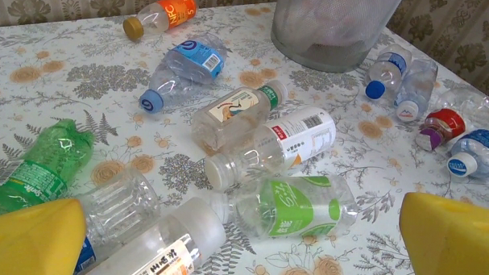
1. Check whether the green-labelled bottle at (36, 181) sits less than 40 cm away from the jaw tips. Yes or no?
Yes
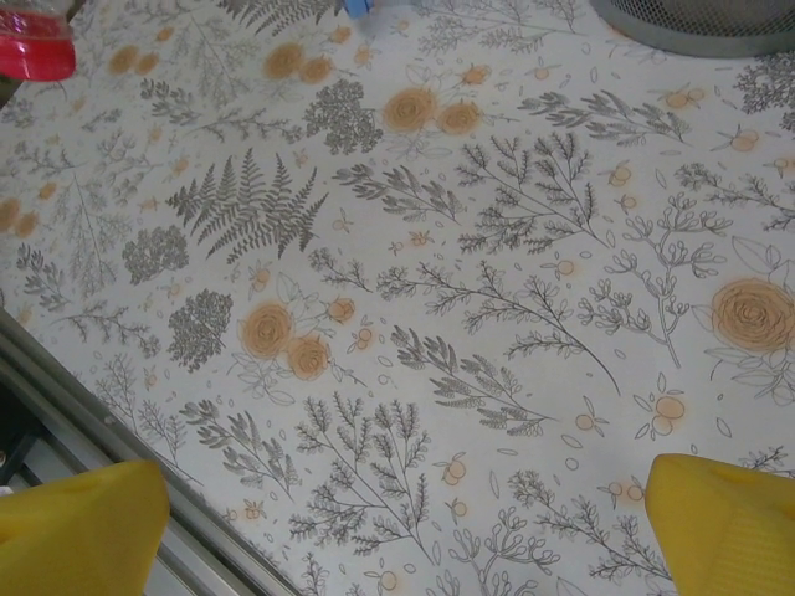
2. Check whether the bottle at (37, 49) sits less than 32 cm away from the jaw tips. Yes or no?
Yes
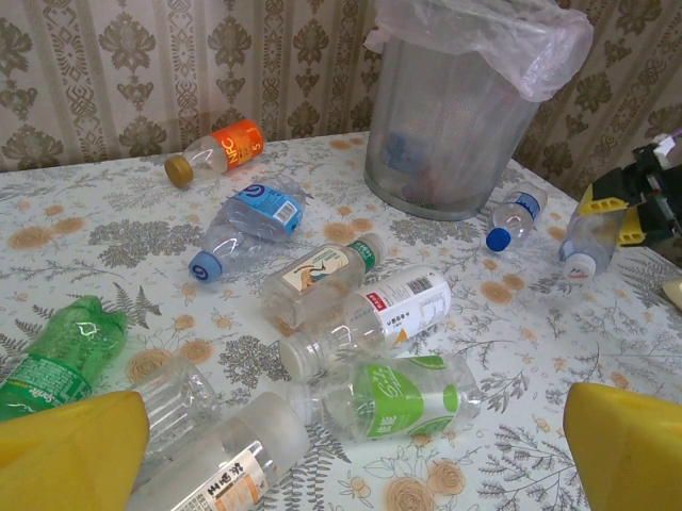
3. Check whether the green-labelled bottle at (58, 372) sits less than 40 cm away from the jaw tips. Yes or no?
Yes
